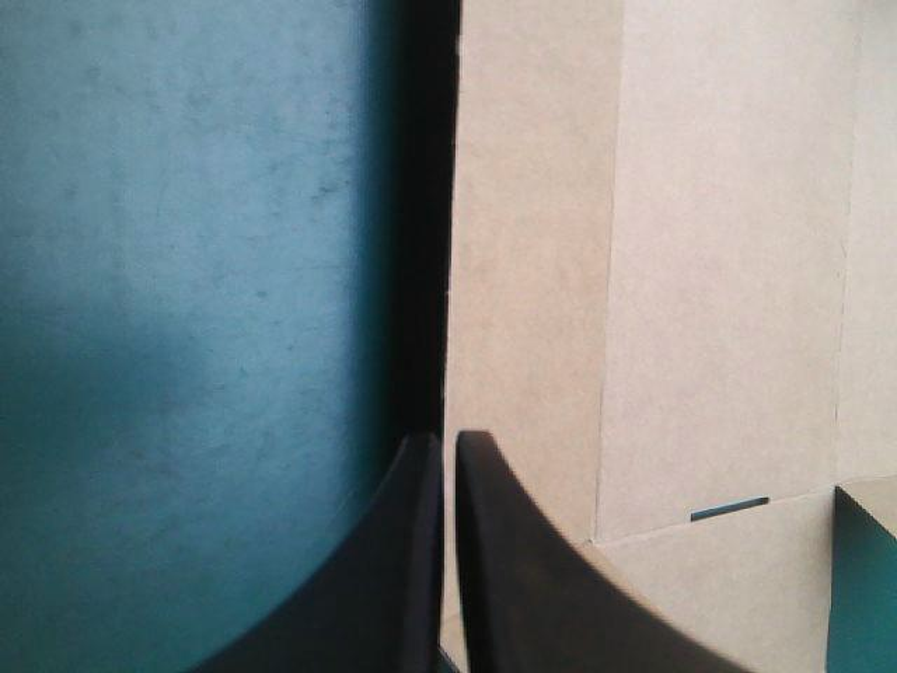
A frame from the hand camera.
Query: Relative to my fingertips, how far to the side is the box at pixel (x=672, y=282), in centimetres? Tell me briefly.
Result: About 10.0 centimeters right, I think.
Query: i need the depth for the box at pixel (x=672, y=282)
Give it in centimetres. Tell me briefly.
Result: Somewhere near 30.3 centimeters.
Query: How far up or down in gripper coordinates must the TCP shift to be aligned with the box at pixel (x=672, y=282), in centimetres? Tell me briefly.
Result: Shift 2.7 centimeters down.
